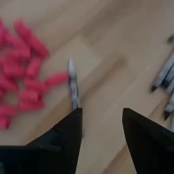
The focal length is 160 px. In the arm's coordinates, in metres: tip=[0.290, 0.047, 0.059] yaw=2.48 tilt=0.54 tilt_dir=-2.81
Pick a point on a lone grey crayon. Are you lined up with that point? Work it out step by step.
Lone grey crayon: pixel (73, 84)
Spot straight below the gripper: (79, 111)
Error right in the image ≈ -0.008 m
Error up in the image ≈ 0.030 m
Image right, in the arm's axes = (cos(yaw), sin(yaw)) = (cos(2.48), sin(2.48)) = (-0.789, 0.614)
Image up, in the arm's axes = (-sin(yaw), cos(yaw)) = (-0.614, -0.789)
Move = error right × image right + error up × image up = -0.008 × (-0.789, 0.614) + 0.030 × (-0.614, -0.789) = (-0.012, -0.029) m
New position = tip + move = (0.290, 0.047) + (-0.012, -0.029) = (0.278, 0.018) m
Distance to move = √((-0.012)² + (-0.029)²) = 0.031 m
Lined up (within 0.02 m)? 0.031 ≥ 0.02, so no
